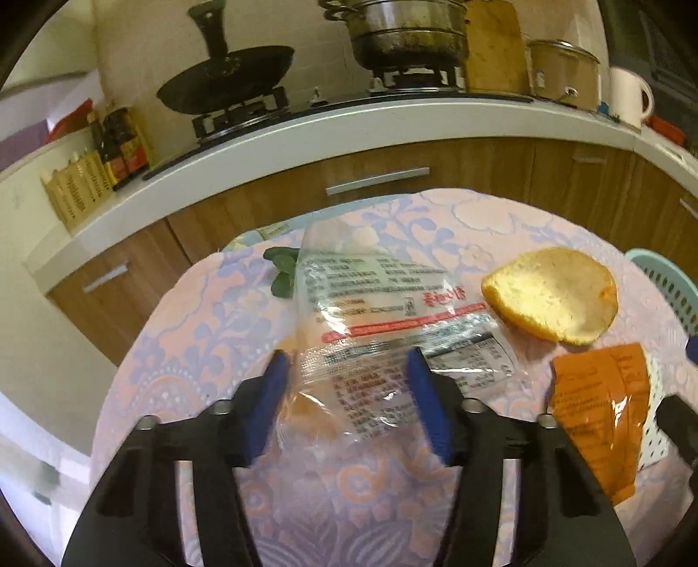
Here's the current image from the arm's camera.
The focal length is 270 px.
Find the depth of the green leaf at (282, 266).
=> 192 mm
